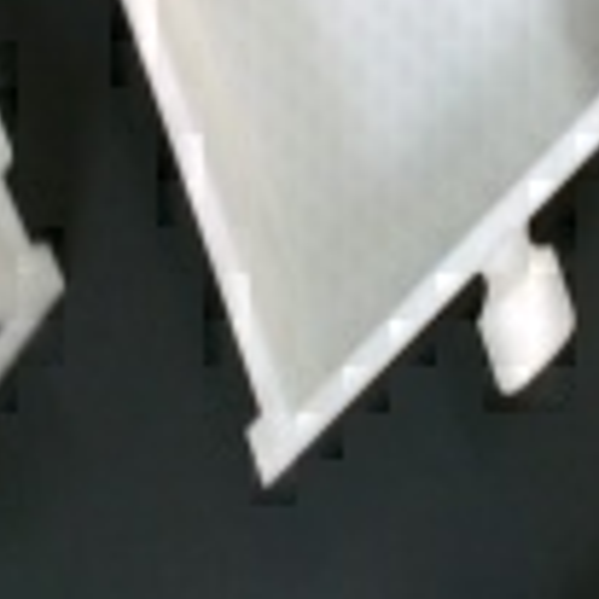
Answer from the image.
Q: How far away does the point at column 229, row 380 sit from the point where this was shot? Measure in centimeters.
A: approx. 23.9 cm
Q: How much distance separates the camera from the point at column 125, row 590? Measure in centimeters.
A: approx. 24.8 cm
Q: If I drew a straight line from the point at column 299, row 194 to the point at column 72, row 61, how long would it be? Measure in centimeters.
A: approx. 6.2 cm
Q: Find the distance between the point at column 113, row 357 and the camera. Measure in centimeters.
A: approx. 24.7 cm
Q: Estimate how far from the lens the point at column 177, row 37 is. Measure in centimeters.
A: approx. 20.6 cm
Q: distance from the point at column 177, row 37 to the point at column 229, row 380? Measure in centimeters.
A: approx. 5.6 cm
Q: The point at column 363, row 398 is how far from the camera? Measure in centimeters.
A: approx. 23.1 cm
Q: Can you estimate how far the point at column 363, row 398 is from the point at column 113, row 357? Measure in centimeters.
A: approx. 6.5 cm
